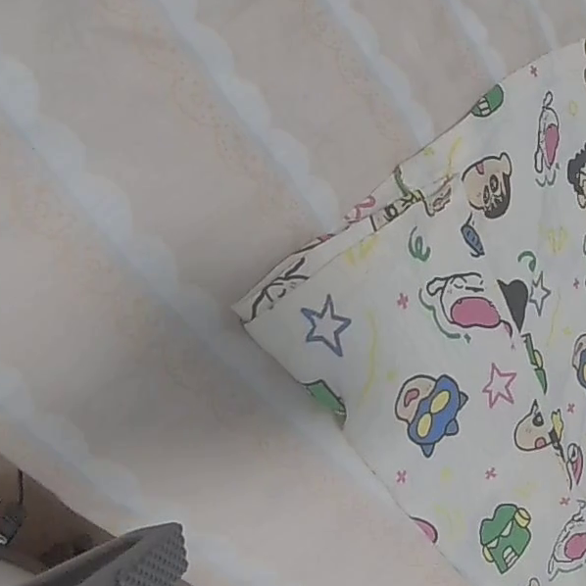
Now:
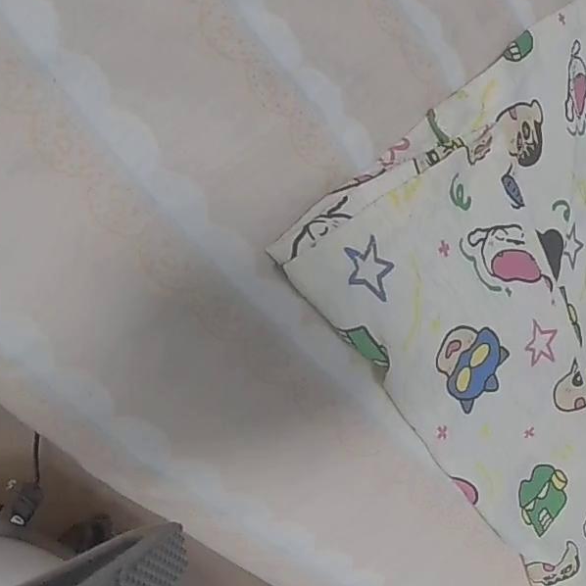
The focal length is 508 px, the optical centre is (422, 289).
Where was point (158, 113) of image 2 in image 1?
[131, 178]
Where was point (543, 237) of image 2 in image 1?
[506, 286]
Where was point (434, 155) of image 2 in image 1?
[393, 210]
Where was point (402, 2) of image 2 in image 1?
[371, 62]
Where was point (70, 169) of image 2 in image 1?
[48, 231]
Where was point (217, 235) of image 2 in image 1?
[185, 293]
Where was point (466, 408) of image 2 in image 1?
[427, 452]
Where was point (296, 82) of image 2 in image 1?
[264, 145]
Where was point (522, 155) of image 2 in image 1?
[489, 207]
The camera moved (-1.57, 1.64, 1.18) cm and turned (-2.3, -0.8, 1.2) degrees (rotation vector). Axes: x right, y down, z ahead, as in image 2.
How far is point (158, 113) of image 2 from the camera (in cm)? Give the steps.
In image 1: (131, 178)
Lens distortion: too large to triangulate
Depth ≈ 17.0 cm
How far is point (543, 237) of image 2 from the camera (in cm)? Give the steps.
In image 1: (506, 286)
Lens distortion: small
With the camera's turn undone = (506, 286) rotated by (2.3, 0.8, -1.2) degrees = (513, 264)
Disparity in x = 513 - 543 = -30 px
Pixels from centre = 513 - 422 = 91 px
Depth = (focal length × move right - pixels from centre × move ahead) / disparity = (508 × (-1.57) - 91 × 1.18) / (-30) = (-797.56 - 107.38) / (-30) = -904.94 / (-30) = 30.2 cm
